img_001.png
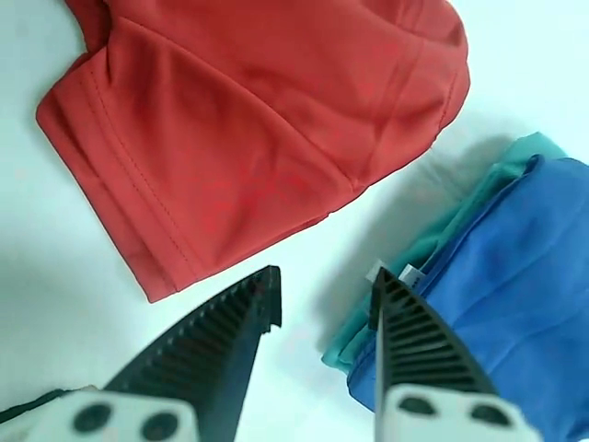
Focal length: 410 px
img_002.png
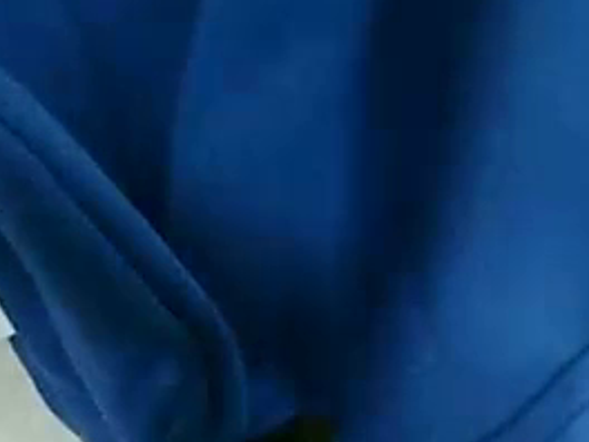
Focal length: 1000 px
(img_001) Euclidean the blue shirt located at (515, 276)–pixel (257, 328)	138 mm
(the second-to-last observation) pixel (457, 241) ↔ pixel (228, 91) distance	129 mm
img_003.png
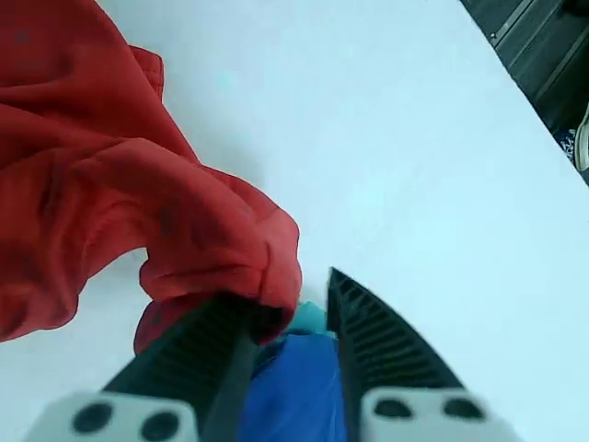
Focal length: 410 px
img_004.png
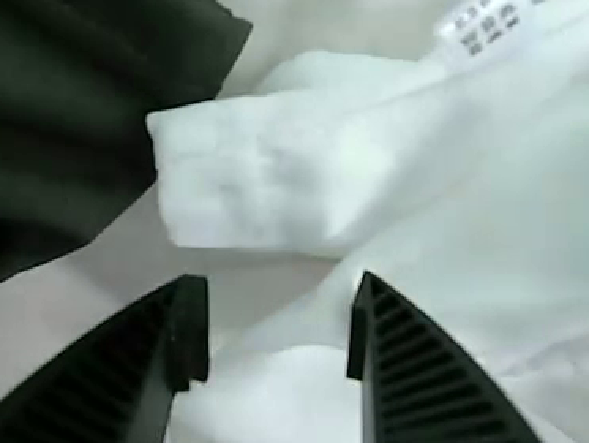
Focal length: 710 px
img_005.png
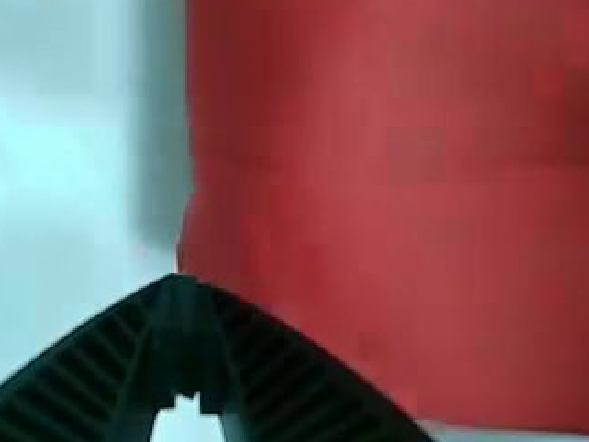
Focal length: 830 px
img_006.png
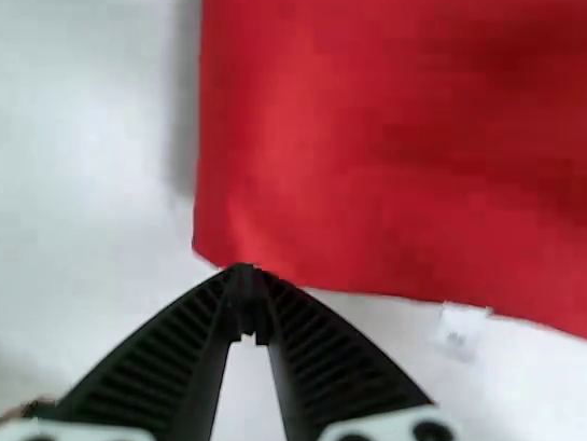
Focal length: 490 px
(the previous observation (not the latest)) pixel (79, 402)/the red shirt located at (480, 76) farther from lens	The red shirt located at (480, 76)
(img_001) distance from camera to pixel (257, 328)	118 mm
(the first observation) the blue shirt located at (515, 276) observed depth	196 mm
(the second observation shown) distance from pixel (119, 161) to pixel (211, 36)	21 mm
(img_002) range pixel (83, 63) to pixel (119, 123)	9 mm
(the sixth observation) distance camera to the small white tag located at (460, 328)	216 mm
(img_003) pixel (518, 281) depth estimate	363 mm
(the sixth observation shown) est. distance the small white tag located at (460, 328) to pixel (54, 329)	184 mm
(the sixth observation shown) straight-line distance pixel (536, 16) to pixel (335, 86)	63 mm
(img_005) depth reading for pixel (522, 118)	159 mm
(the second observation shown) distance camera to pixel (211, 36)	138 mm
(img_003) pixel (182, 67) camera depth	255 mm
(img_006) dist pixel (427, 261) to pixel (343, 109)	71 mm
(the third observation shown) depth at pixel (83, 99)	205 mm
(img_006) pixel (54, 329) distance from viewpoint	225 mm
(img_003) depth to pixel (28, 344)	235 mm
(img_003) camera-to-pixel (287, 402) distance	232 mm
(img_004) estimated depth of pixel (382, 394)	99 mm
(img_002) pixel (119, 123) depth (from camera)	141 mm
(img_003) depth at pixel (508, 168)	355 mm
